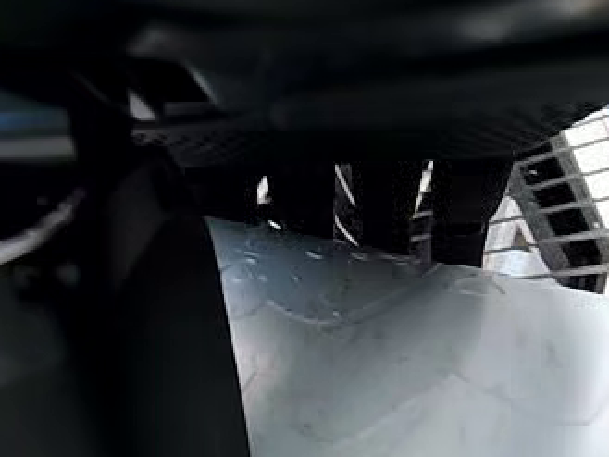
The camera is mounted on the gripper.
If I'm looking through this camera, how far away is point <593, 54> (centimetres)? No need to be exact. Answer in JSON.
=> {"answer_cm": 5}
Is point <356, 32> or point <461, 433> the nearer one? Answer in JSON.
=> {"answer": "point <356, 32>"}
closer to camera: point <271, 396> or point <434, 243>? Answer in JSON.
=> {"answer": "point <271, 396>"}
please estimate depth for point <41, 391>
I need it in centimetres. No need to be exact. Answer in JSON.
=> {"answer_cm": 5}
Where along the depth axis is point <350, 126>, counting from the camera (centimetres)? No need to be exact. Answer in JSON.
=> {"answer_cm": 6}
